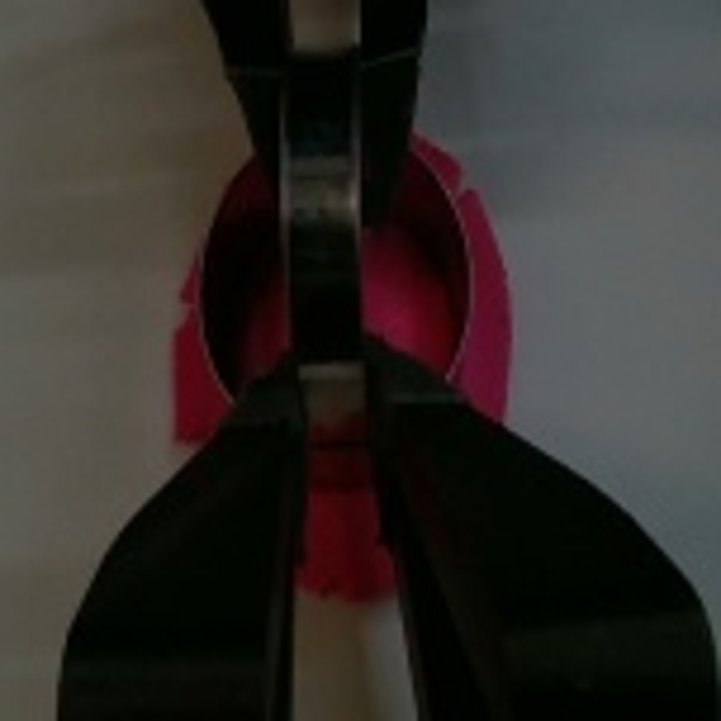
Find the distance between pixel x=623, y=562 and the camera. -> about 8.3 cm
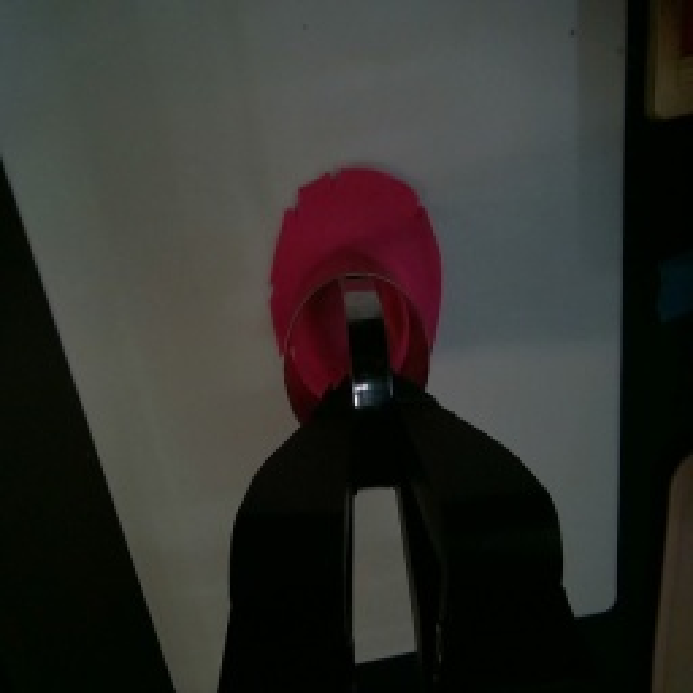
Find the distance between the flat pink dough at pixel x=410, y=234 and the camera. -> about 20.8 cm
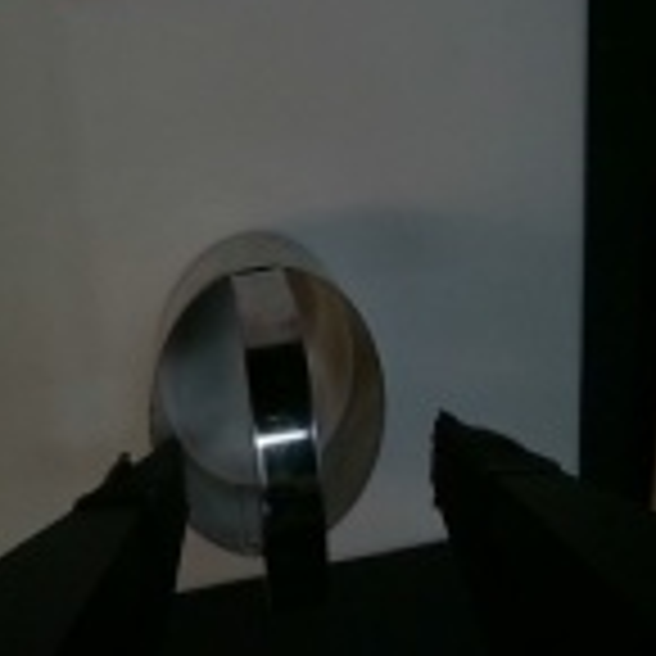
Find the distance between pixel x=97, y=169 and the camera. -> about 18.9 cm
